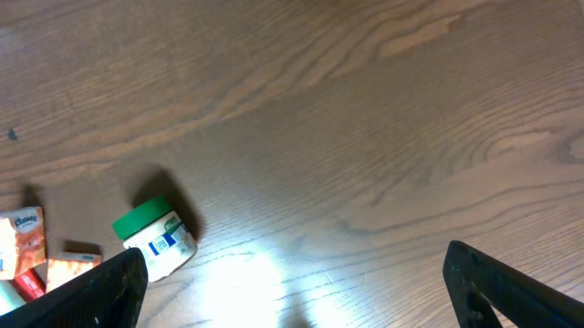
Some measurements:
the point at (x=197, y=88) distance to camera: 15.0in
estimated depth of the point at (x=161, y=87): 14.9in
sensor-to-point at (x=406, y=99) distance: 15.4in
Euclidean the point at (x=384, y=131)–the point at (x=161, y=87): 11.6in
depth of the point at (x=182, y=94): 15.0in
the point at (x=53, y=57) depth: 14.6in
